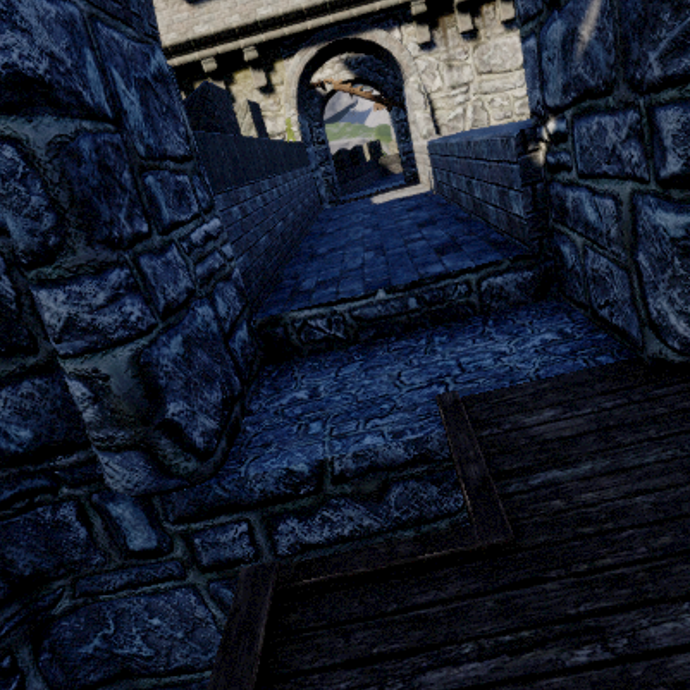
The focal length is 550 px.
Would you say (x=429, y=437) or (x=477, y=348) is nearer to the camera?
(x=429, y=437)

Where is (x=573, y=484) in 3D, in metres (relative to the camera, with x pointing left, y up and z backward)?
(-1.08, -0.66, -2.50)

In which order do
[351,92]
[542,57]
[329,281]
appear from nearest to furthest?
1. [542,57]
2. [329,281]
3. [351,92]

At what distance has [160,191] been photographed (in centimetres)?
372

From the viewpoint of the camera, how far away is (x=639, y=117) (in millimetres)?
2798

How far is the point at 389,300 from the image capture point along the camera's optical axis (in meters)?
5.02

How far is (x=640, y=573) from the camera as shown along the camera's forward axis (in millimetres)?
1936

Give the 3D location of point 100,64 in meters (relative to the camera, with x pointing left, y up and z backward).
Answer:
(1.39, 1.60, -3.30)

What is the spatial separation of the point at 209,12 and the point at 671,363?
13223mm

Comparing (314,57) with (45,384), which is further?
(314,57)

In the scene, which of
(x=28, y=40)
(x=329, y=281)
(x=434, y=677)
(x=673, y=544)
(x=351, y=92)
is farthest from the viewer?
(x=351, y=92)

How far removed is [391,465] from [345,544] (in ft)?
2.21

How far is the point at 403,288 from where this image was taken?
16.3 feet

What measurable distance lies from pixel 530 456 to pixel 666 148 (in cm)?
166

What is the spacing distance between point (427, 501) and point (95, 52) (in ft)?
10.9

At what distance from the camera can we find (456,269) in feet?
16.4

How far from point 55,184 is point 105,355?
85 centimetres

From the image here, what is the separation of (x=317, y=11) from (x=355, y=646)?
45.2 feet

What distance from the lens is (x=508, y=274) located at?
16.1 ft

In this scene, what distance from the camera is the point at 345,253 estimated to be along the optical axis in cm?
742

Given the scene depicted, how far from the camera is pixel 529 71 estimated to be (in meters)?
4.37

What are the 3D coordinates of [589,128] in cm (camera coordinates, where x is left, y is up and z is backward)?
(-156, 137, -345)

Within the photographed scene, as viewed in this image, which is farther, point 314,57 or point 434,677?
point 314,57
